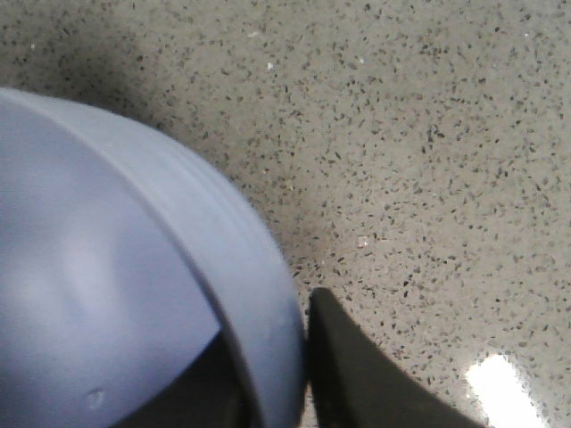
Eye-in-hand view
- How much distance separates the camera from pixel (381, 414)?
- 63 mm
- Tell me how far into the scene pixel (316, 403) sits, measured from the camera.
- 105 mm
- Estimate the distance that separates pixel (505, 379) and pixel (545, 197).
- 79 mm
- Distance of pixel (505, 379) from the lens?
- 183 mm
